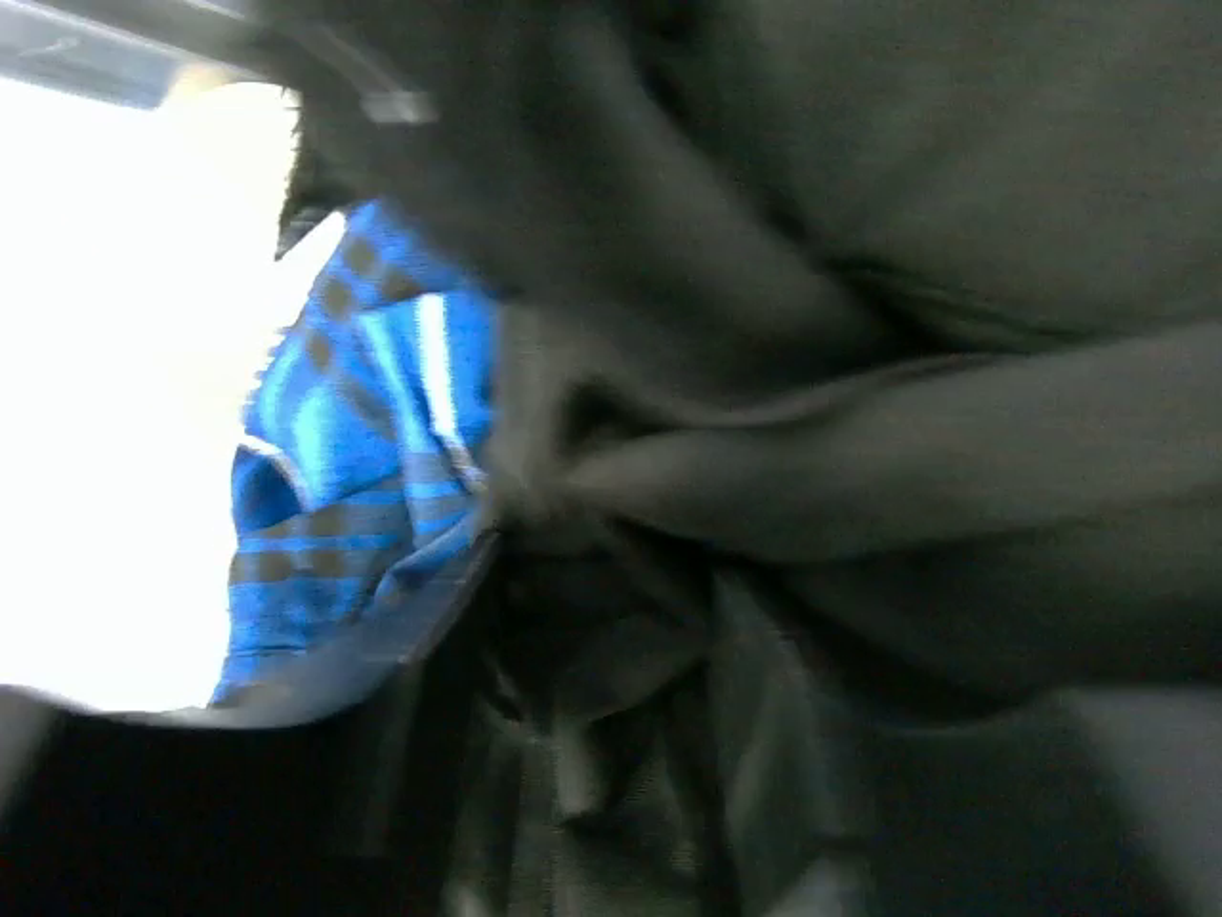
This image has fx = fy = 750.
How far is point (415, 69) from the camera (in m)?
0.13
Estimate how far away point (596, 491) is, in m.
0.12
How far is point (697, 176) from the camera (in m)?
0.12
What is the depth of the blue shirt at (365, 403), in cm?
14.2
